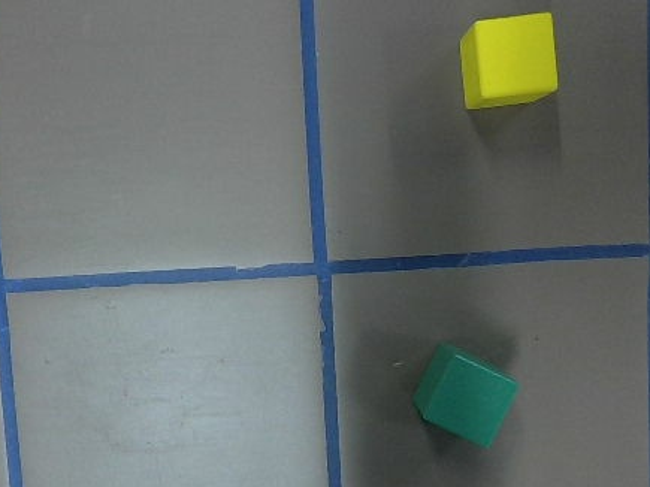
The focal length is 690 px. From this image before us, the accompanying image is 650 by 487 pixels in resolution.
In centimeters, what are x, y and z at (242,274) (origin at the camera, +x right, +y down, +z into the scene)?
(-6.0, 2.2, 50.5)

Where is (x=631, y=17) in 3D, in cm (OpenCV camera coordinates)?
(21.5, -15.9, 50.7)

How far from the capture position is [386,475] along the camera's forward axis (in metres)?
0.514

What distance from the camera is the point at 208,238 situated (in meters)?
0.503

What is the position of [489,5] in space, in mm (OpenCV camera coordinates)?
(115, -167, 503)

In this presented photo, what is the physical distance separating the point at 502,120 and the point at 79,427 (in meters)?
0.383

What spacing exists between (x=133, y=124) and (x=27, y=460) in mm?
263

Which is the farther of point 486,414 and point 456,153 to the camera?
point 456,153

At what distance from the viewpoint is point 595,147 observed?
20.06 inches

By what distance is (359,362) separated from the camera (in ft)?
1.674

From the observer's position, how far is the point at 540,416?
51.6 centimetres

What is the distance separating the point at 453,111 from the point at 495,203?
0.239 feet

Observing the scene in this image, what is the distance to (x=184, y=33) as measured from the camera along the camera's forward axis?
496 millimetres

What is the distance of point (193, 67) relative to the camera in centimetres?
49.7

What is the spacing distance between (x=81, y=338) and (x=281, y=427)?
163 millimetres

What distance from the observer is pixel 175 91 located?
0.497 m

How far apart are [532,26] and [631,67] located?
0.335 feet

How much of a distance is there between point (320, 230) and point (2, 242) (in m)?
0.233

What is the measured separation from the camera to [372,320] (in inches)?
20.04

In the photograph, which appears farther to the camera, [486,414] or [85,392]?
[85,392]

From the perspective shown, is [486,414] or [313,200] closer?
[486,414]
